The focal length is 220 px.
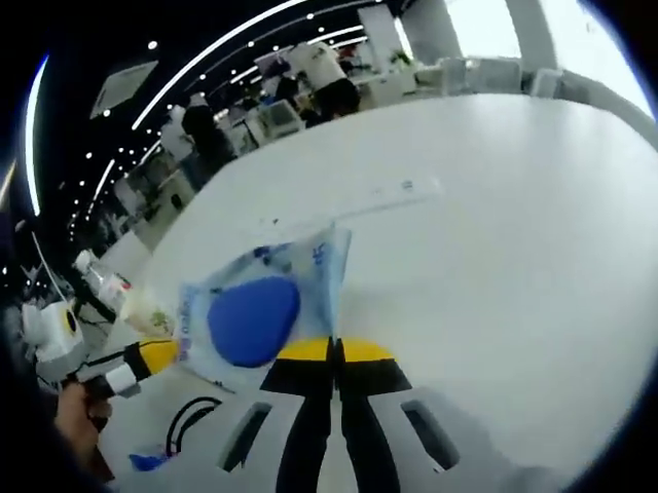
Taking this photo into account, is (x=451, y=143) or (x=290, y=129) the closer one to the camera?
(x=451, y=143)

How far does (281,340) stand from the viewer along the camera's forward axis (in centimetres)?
14.1

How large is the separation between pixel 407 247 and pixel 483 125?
1.252 ft

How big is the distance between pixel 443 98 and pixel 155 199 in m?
5.388

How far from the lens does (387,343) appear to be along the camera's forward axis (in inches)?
5.61

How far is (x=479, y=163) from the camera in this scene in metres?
0.250

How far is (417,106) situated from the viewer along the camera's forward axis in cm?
56.0

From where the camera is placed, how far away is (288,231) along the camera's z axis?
0.938ft

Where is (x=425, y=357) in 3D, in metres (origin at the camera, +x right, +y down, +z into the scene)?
(0.062, 0.079, 0.124)

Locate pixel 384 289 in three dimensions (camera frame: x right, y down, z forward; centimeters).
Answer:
(4.2, 3.9, 17.6)

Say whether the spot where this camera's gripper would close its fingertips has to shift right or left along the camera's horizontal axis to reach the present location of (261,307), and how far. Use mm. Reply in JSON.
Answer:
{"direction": "left", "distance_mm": 69}

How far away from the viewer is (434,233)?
198 millimetres

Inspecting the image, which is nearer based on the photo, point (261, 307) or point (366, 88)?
point (261, 307)

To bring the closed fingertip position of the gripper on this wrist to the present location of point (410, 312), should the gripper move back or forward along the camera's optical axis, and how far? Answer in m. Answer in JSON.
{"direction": "forward", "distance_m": 0.025}

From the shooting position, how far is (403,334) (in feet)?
0.468

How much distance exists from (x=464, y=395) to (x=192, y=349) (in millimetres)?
251

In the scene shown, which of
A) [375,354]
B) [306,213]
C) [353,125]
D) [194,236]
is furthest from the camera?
[353,125]

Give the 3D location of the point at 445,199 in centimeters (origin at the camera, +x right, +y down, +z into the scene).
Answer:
(12.8, -4.9, 22.5)

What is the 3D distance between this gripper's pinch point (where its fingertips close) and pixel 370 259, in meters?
0.090

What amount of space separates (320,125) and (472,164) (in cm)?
61.5

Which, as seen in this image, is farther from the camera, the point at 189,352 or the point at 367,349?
the point at 189,352

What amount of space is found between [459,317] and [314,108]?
250.6 cm

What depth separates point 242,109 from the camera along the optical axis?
8.676ft

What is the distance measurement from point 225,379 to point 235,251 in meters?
0.196

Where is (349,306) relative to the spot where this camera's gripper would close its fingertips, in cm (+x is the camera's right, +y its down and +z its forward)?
(0.1, -0.2, 4.9)

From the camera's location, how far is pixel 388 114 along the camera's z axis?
56.9 centimetres

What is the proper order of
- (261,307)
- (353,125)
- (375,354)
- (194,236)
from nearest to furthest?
(375,354) → (261,307) → (194,236) → (353,125)
